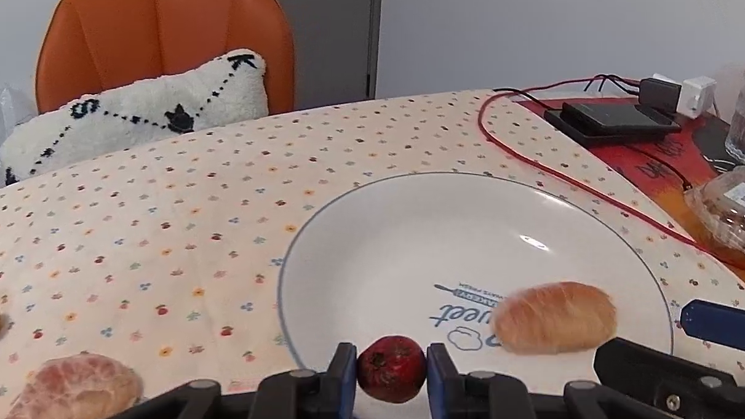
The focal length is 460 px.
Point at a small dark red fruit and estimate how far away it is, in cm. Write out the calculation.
Position in the image: (391, 368)
Edges: (391, 335), (391, 403)
Size in the image = 403 − 335 = 68 px
Real size ≈ 2.2 cm
Distance = focal length × real size ÷ size in the image = 460 × 2.2 ÷ 68 = 14.9 cm
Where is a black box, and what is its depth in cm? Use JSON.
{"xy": [616, 119], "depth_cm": 48.2}
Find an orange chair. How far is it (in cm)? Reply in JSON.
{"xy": [167, 26], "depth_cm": 70.5}
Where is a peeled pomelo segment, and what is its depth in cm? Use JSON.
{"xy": [72, 399], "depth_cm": 17.5}
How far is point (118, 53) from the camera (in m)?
0.66
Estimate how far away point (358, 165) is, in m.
0.39
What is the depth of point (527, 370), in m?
0.22
